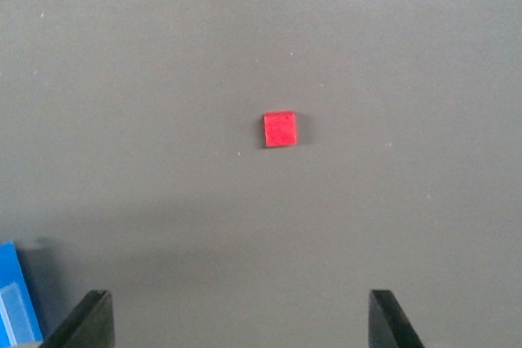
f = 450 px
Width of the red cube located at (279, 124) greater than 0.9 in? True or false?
True.
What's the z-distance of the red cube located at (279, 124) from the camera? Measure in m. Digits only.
0.538
